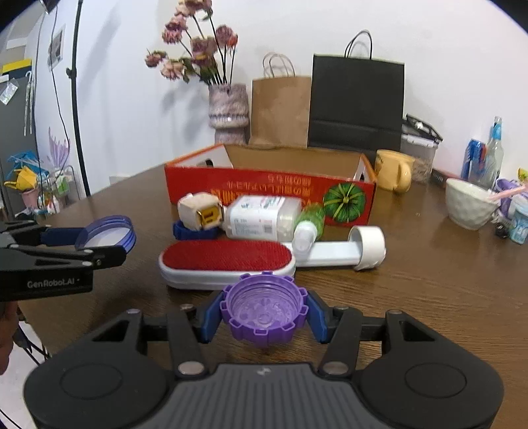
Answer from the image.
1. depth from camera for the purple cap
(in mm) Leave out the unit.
133
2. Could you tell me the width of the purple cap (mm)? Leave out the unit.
44
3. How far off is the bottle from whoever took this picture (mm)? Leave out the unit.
272
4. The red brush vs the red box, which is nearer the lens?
red brush
